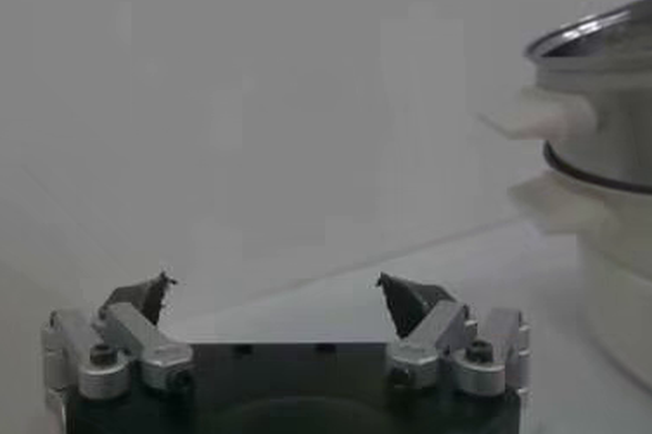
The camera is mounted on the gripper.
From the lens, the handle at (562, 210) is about 35cm away.
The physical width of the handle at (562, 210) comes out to 3cm.
